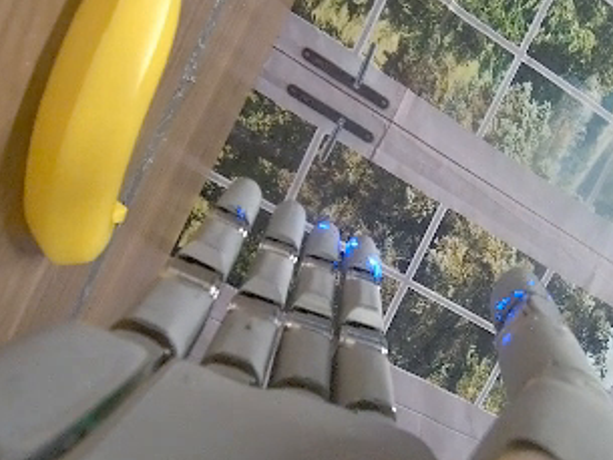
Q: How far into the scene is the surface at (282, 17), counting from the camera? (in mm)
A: 570 mm.
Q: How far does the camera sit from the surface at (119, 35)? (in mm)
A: 188 mm.
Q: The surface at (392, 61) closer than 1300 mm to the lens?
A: Yes.
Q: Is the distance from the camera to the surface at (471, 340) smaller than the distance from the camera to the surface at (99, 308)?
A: No.
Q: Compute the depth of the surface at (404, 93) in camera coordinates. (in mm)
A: 607 mm.
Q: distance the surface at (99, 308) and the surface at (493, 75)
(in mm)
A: 537 mm.
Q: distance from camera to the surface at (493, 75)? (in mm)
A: 604 mm.
